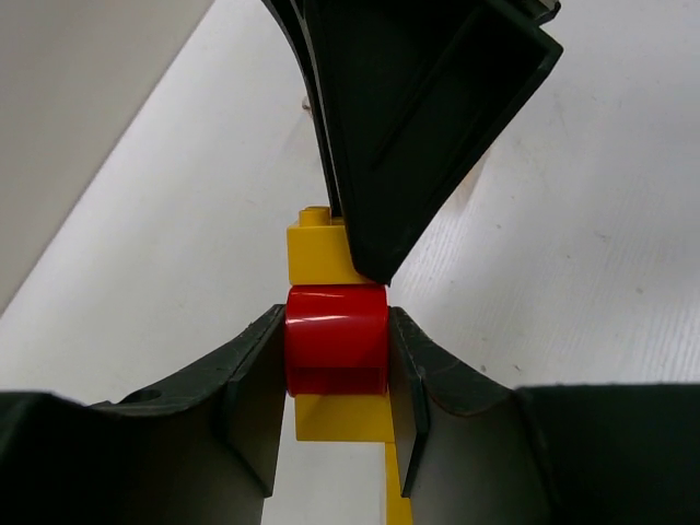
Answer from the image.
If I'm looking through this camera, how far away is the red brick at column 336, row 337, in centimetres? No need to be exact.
Its depth is about 13 centimetres.

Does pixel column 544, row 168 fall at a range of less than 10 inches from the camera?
no

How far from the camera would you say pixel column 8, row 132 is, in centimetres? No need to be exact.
Roughly 41 centimetres.

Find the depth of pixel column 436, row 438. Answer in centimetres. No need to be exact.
About 6 centimetres.

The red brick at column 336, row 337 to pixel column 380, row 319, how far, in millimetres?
14 millimetres

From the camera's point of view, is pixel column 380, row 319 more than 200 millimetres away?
no

